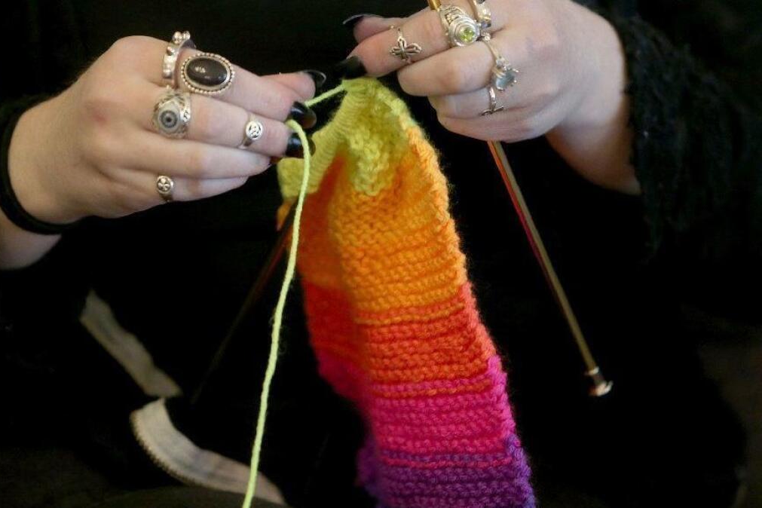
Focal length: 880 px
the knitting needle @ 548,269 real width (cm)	0.6
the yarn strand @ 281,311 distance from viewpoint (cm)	37.3
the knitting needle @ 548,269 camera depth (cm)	43.0
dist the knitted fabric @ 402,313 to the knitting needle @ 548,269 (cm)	8.3
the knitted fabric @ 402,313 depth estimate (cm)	39.9
